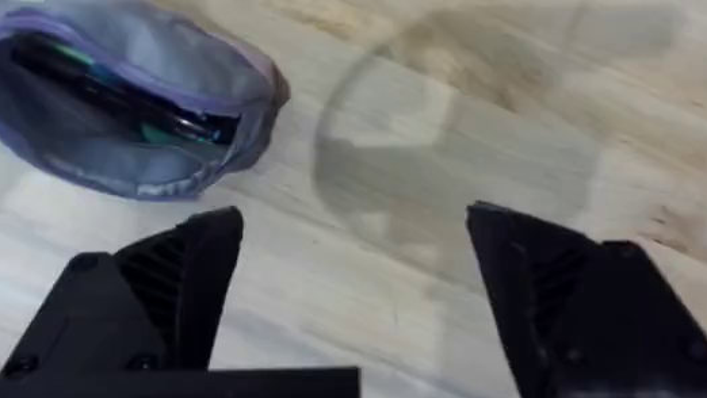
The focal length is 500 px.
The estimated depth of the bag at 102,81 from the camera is 32.1 centimetres.
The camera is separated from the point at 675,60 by 32.5 centimetres.
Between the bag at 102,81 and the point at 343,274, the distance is 21.9 centimetres.
